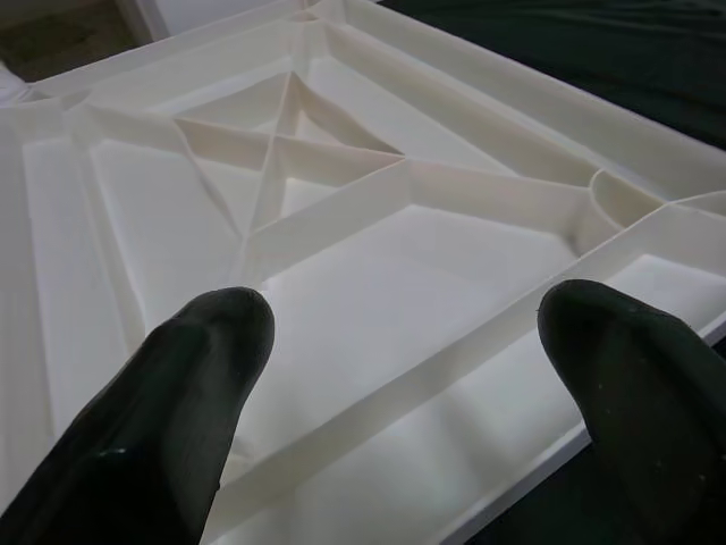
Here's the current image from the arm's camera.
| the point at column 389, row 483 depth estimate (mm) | 133 |
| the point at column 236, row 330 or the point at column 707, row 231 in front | point at column 236, row 330 |
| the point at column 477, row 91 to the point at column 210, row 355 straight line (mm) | 238 |
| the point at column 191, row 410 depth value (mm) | 65 |
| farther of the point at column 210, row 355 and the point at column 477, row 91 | point at column 477, row 91 |
